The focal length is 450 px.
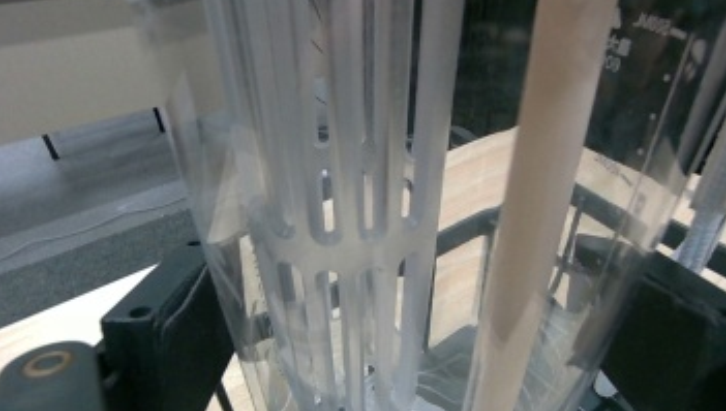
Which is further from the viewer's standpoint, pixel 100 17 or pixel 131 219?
pixel 131 219

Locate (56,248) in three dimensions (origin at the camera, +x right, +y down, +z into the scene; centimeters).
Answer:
(-89.6, 12.8, 131.5)

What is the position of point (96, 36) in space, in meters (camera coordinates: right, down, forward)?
(-0.676, -0.429, 1.155)

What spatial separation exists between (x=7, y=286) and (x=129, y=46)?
71.7 cm

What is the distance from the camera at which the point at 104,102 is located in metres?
1.243

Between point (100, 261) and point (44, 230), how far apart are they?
278 mm

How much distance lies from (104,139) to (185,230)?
2.629ft

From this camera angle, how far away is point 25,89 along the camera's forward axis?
1137 millimetres

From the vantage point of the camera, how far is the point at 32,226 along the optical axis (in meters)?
1.407

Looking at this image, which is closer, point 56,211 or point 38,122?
point 38,122

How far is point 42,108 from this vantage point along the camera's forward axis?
1176 mm

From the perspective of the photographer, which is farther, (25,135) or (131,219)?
(131,219)

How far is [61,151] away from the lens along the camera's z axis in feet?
5.879

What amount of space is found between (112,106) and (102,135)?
76.2 cm

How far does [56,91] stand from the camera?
1.172 m

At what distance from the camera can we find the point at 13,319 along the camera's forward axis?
3.624 feet

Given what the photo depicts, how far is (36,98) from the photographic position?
115.7 cm
